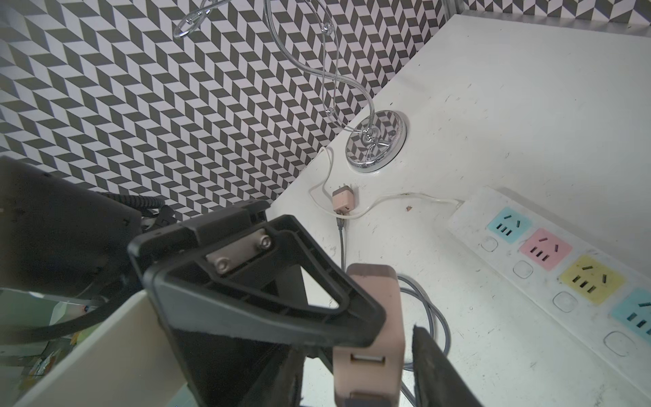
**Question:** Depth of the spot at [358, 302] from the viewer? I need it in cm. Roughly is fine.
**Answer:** 8 cm.

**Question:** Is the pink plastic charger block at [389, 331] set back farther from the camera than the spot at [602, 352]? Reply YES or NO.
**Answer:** NO.

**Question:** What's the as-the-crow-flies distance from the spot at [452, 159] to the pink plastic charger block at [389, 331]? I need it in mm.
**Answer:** 381 mm.

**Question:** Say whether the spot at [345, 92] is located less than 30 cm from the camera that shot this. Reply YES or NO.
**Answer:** NO.

